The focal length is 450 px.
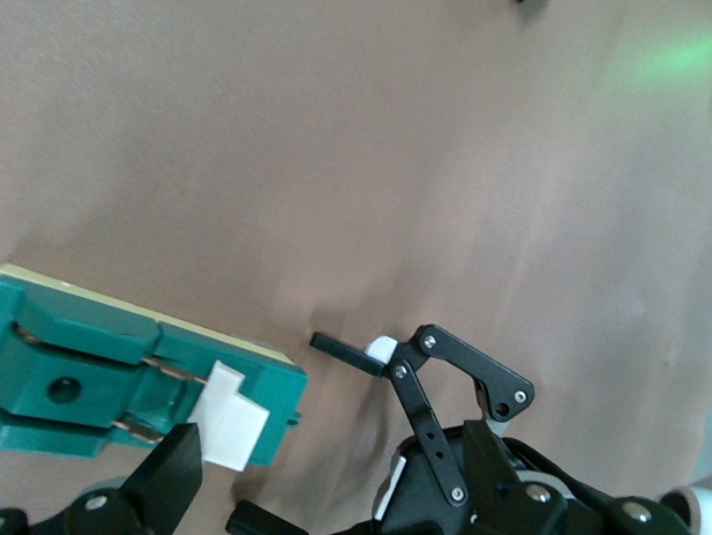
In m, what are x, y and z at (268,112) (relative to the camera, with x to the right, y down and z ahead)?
(-0.039, -0.068, 0.196)

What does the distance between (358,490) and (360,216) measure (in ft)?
0.509

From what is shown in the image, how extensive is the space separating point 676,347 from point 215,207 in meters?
0.467

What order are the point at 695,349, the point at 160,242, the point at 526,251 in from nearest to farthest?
the point at 160,242 → the point at 526,251 → the point at 695,349

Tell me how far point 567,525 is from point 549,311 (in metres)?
0.247

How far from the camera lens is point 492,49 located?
258 millimetres

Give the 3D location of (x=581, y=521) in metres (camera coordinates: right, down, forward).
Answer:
(0.051, 0.057, 0.099)

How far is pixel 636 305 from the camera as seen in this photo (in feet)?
1.265

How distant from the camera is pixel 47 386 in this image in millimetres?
128

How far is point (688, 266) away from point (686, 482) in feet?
0.836

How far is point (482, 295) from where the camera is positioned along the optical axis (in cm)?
28.4

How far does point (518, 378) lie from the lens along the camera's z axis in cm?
19.4

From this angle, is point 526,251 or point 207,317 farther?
point 526,251

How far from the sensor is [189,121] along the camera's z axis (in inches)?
7.11

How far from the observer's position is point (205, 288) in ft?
0.634

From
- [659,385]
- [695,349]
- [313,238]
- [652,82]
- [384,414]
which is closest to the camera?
[313,238]

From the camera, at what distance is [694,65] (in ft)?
1.249

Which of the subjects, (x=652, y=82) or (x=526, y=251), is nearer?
(x=526, y=251)

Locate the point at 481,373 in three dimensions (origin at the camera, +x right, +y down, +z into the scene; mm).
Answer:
(55, 47, 195)

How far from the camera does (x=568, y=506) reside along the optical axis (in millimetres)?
101

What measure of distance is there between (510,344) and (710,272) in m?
0.307

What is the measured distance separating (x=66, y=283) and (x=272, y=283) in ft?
0.267

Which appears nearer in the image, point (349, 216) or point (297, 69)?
point (297, 69)
